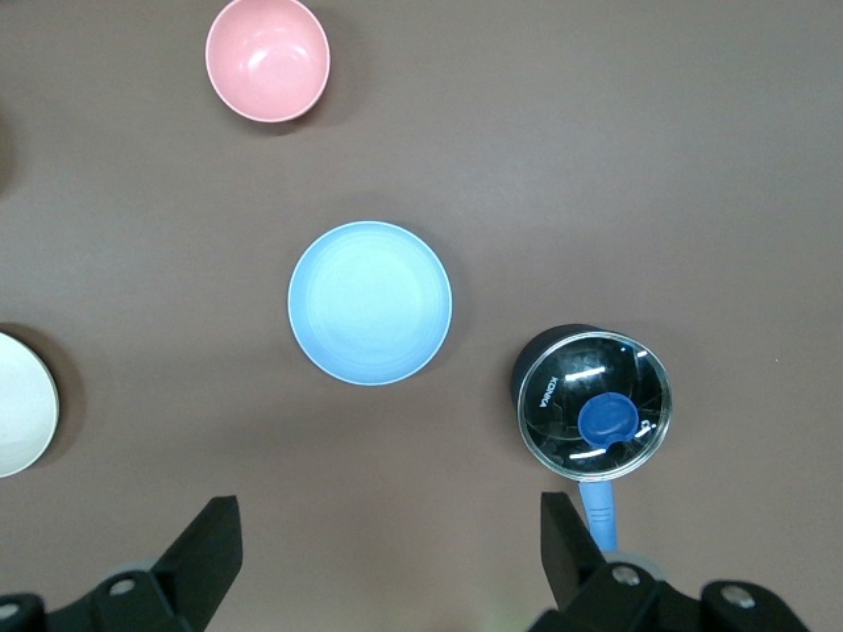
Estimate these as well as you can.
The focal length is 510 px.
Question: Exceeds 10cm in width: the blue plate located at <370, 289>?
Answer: yes

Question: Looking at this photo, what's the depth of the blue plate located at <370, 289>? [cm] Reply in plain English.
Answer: Close to 63.1cm.

